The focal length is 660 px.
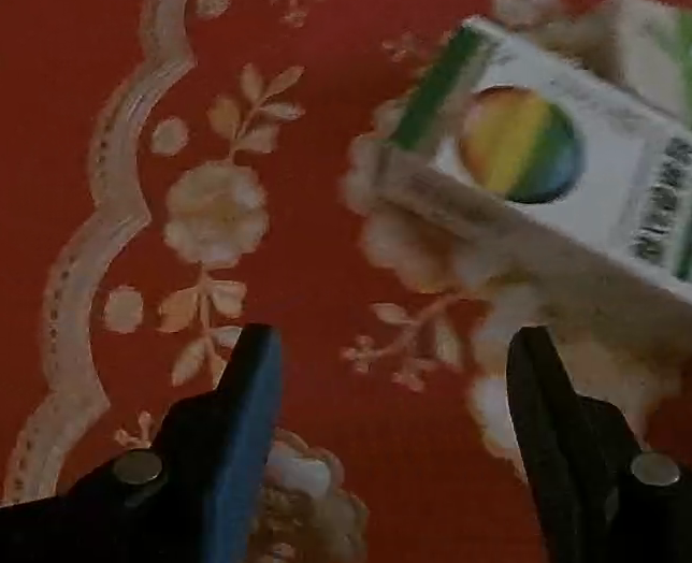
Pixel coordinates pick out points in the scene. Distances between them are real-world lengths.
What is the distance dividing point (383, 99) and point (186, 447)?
5.20 inches

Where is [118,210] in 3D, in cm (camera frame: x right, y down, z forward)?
(-6.3, -1.9, 17.6)

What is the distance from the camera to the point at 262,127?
18.7cm

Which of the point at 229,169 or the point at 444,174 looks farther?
the point at 229,169

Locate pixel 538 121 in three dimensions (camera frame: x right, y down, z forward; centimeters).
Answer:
(4.8, -4.0, 15.8)

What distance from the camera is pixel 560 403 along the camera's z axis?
0.10 meters

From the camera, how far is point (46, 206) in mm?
175

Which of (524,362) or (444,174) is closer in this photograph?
(524,362)

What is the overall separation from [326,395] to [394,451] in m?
0.02

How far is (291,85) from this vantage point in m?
0.19

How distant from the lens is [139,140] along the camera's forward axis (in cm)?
18.4

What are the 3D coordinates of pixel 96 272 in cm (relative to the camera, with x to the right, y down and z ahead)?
(-6.7, -0.1, 17.0)

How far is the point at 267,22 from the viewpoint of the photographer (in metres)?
0.20

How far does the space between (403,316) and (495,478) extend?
48 mm

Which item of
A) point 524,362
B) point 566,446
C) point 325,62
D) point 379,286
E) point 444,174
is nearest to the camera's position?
point 566,446

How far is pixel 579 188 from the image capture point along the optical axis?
0.15 metres

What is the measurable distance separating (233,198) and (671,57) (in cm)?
14.1

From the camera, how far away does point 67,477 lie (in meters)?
0.15

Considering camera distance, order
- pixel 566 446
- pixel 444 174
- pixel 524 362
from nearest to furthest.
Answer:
pixel 566 446 < pixel 524 362 < pixel 444 174

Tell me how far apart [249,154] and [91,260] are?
0.05 m

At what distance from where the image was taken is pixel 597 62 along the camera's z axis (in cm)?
19.1

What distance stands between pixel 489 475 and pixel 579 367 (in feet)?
0.12

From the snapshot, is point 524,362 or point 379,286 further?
point 379,286
